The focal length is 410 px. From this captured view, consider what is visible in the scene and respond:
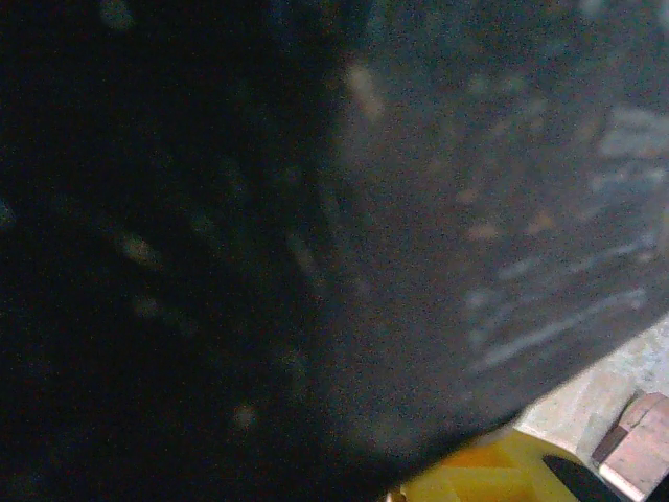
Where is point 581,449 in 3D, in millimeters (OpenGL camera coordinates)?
(197, -151, -314)

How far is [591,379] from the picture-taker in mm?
282

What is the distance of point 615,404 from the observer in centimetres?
32.9

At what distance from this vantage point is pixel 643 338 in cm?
32.0

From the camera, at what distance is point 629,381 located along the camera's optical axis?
33.4 centimetres

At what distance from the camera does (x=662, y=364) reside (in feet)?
1.227

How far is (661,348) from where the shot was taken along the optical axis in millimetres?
356

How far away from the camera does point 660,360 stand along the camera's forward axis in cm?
36.7

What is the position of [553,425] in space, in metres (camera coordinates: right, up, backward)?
(0.148, -0.112, -0.267)

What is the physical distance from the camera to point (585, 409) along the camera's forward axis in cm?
29.5

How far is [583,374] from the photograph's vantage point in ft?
0.888
